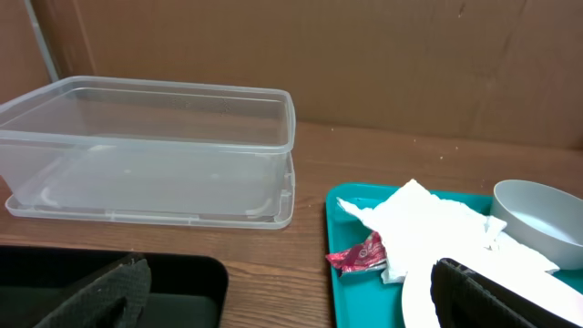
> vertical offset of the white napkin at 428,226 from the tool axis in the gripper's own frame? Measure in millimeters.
Down by 137mm.
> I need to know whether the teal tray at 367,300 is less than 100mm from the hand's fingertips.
No.
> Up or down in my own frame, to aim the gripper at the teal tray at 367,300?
Down.
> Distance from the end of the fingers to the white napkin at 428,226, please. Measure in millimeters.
286mm.
